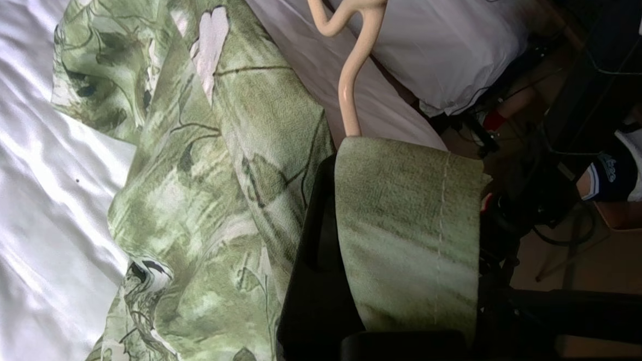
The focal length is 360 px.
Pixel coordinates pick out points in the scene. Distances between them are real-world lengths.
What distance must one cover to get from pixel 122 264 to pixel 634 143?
50.06 inches

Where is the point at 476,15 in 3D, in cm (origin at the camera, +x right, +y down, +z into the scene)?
(44.0, -46.9, 99.7)

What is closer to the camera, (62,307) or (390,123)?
(62,307)

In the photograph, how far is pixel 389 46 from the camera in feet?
3.78

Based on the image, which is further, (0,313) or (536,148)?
(536,148)

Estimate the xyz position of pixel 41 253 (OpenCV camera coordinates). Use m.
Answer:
(-0.268, 0.070, 0.337)

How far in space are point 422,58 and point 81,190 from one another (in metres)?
1.02

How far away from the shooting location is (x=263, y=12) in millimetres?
621

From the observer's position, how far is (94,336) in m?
0.33

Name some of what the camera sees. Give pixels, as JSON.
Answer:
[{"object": "shirt", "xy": [410, 226]}]

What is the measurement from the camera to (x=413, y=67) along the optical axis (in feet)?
3.76

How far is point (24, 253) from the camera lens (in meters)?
0.33

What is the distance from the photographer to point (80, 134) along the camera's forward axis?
40.1 cm

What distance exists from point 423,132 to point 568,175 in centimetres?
30.3

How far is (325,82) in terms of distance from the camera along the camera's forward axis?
620mm

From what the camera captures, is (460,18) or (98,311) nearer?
(98,311)

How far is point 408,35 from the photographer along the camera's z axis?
3.600 feet

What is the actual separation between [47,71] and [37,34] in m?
0.06
